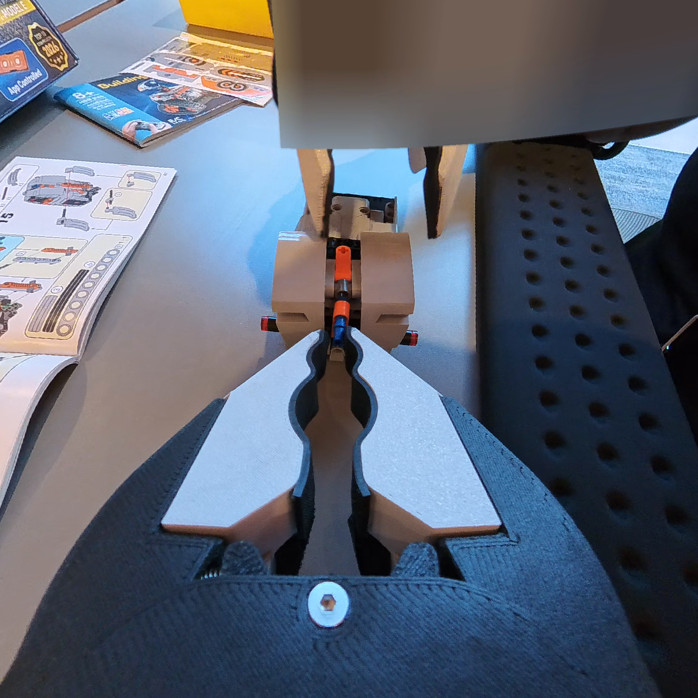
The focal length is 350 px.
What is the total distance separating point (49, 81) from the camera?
0.987 ft

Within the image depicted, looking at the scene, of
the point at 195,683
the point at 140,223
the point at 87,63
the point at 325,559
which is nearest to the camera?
the point at 195,683

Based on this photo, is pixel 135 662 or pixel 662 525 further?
pixel 662 525

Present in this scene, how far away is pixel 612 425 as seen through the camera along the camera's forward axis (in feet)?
0.546

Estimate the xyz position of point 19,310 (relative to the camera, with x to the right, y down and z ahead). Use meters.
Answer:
(-0.183, -0.021, 0.186)

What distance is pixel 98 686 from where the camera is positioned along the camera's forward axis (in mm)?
40

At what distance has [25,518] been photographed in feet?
0.454

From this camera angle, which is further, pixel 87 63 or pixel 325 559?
pixel 87 63

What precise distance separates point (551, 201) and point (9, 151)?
432mm

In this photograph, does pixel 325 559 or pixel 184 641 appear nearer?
pixel 184 641

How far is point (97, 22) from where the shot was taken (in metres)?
0.450

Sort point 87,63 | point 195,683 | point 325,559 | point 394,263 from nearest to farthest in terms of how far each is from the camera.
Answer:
point 195,683 → point 325,559 → point 394,263 → point 87,63

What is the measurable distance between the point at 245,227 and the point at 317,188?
11.7cm

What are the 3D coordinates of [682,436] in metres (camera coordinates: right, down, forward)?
(0.156, 0.042, 0.166)

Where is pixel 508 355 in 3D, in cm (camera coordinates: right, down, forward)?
(8.5, 0.4, 18.8)

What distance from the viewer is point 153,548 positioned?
59mm

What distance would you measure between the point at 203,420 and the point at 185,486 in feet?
0.066

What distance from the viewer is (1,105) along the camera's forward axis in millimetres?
265

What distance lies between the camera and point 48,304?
0.190 meters

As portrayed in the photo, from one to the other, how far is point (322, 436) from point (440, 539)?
4.49 inches

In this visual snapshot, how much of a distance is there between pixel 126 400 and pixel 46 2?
651 millimetres

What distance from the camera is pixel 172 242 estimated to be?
0.783ft

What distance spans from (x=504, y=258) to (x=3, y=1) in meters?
0.428
